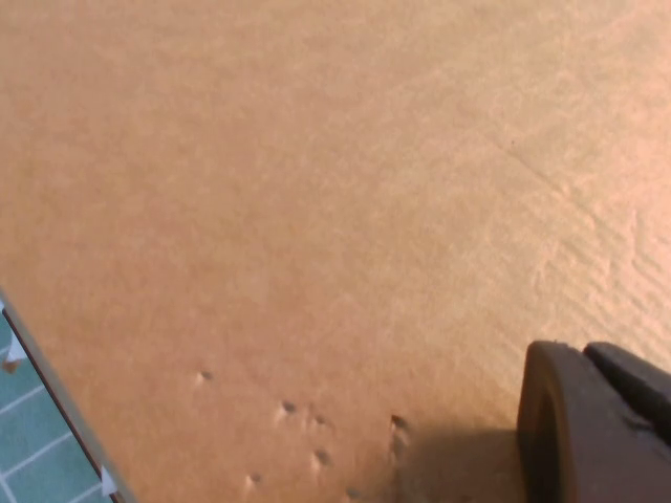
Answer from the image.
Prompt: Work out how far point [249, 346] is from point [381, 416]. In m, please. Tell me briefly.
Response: Straight-line distance, point [249, 346] to point [381, 416]: 0.029 m.

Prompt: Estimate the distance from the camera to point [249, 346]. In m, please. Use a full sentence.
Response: The camera sees point [249, 346] at a depth of 0.127 m.

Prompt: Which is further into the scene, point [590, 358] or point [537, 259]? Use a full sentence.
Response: Between point [590, 358] and point [537, 259], the one lying at greater depth is point [537, 259].

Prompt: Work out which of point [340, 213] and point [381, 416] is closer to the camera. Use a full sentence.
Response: Between point [340, 213] and point [381, 416], the one more in the foreground is point [381, 416].

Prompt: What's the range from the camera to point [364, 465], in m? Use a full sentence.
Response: The camera is separated from point [364, 465] by 0.116 m.

